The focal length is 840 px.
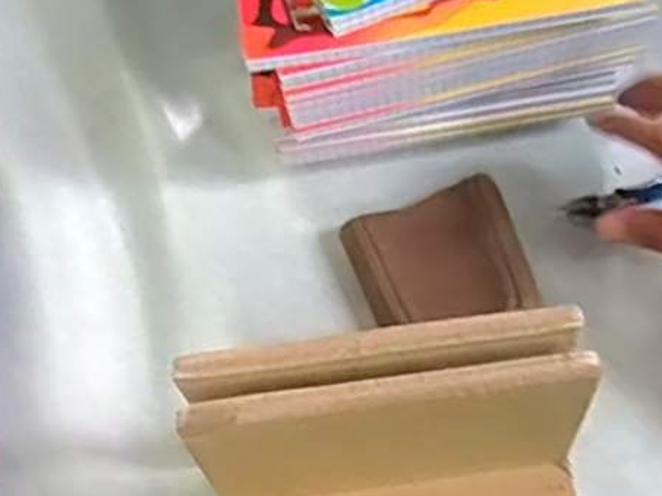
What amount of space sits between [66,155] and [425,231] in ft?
0.725

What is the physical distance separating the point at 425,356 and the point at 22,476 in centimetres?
21.7

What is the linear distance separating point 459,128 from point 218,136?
5.84 inches

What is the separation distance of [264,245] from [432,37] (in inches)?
6.15

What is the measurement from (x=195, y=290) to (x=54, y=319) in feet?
0.245

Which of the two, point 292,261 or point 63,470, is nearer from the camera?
point 63,470

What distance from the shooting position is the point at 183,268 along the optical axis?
476 mm

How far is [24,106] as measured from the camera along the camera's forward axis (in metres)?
0.533

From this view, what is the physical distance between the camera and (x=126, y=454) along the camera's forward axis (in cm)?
42.5

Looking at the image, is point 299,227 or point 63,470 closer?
point 63,470

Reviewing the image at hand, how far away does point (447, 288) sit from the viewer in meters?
0.430

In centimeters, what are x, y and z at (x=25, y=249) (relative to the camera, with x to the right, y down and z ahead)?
(-17.1, -0.1, 48.9)

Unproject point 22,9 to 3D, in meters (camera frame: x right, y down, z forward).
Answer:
(-0.207, -0.163, 0.568)

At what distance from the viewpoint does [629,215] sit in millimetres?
391

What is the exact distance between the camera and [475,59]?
1.373 ft

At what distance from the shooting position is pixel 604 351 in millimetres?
436

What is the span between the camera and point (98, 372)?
0.447m

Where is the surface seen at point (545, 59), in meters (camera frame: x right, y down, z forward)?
(0.114, -0.100, 0.432)

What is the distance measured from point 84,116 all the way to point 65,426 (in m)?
0.191

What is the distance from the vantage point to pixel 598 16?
1.331ft
